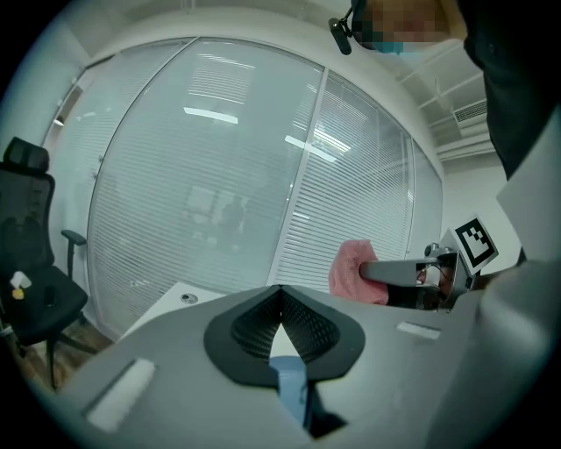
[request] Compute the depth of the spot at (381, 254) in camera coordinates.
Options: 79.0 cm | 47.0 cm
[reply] 79.0 cm
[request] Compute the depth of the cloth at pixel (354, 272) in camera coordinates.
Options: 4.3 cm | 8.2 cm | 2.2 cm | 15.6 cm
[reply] 15.6 cm
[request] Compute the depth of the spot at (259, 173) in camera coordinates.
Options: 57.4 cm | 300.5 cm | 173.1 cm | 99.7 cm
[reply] 57.4 cm
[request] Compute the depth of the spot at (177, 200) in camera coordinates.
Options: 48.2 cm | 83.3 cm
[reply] 48.2 cm
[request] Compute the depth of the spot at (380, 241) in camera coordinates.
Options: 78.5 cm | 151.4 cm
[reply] 78.5 cm
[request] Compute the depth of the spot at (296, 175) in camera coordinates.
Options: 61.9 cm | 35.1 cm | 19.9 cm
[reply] 61.9 cm
